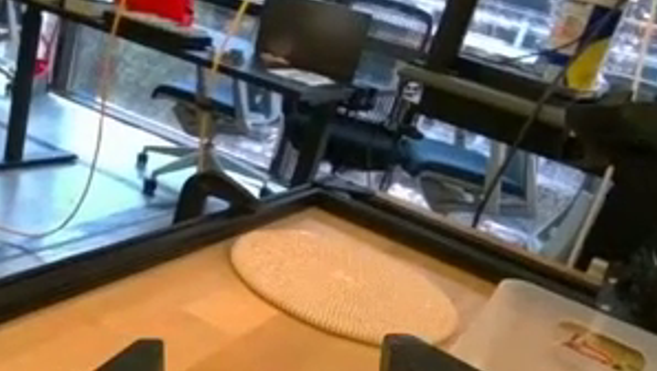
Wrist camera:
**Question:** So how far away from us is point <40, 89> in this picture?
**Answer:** About 448.5cm

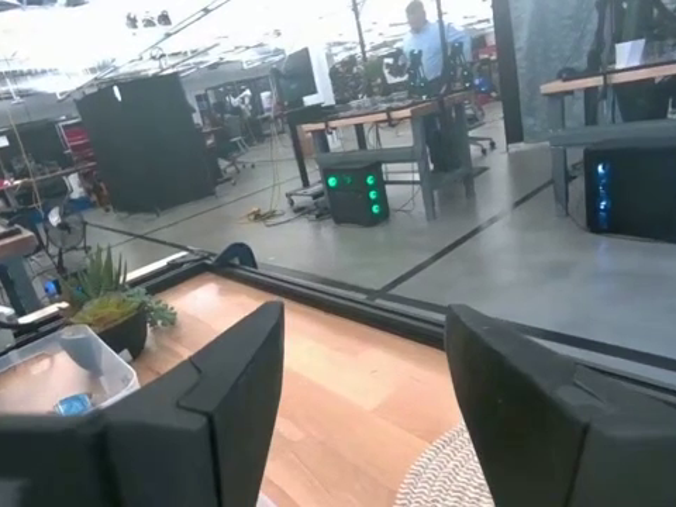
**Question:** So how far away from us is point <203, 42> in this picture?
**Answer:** About 451.8cm

